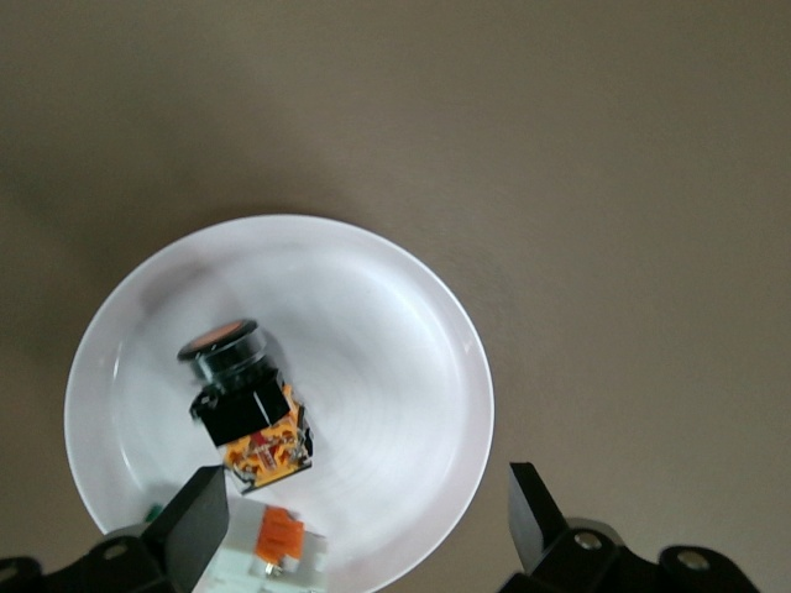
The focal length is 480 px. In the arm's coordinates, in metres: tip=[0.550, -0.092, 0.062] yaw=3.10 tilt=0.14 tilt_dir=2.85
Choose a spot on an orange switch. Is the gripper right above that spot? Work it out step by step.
Orange switch: pixel (242, 395)
Going straight down, the gripper lands at: (355, 403)
Error right in the image ≈ -0.047 m
Error up in the image ≈ 0.017 m
Image right, in the arm's axes = (cos(yaw), sin(yaw)) = (cos(3.10), sin(3.10)) = (-0.999, 0.042)
Image up, in the arm's axes = (-sin(yaw), cos(yaw)) = (-0.042, -0.999)
Move = error right × image right + error up × image up = -0.047 × (-0.999, 0.042) + 0.017 × (-0.042, -0.999) = (0.046, -0.019) m
New position = tip + move = (0.550, -0.092) + (0.046, -0.019) = (0.596, -0.111) m
Distance to move = √(0.046² + (-0.019)²) = 0.050 m
Lined up (within 0.02 m)? 0.050 ≥ 0.02, so no
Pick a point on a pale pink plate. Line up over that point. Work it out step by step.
Pale pink plate: pixel (372, 360)
Going straight down, the gripper lands at: (355, 403)
Error right in the image ≈ 0.008 m
Error up in the image ≈ 0.021 m
Image right, in the arm's axes = (cos(yaw), sin(yaw)) = (cos(3.10), sin(3.10)) = (-0.999, 0.042)
Image up, in the arm's axes = (-sin(yaw), cos(yaw)) = (-0.042, -0.999)
Move = error right × image right + error up × image up = 0.008 × (-0.999, 0.042) + 0.021 × (-0.042, -0.999) = (-0.009, -0.021) m
New position = tip + move = (0.550, -0.092) + (-0.009, -0.021) = (0.541, -0.113) m
Distance to move = √((-0.009)² + (-0.021)²) = 0.023 m
Lined up before the move (within 0.02 m)? 0.023 ≥ 0.02, so no
